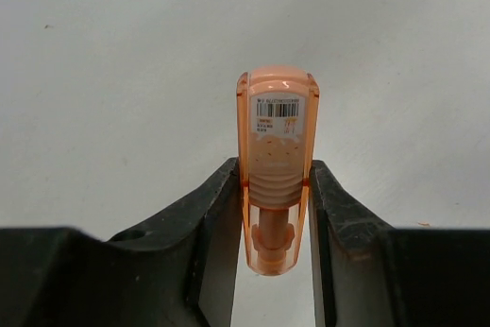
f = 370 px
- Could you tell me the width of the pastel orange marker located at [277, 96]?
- About 2.4 cm
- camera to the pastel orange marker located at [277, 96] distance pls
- About 11.5 cm
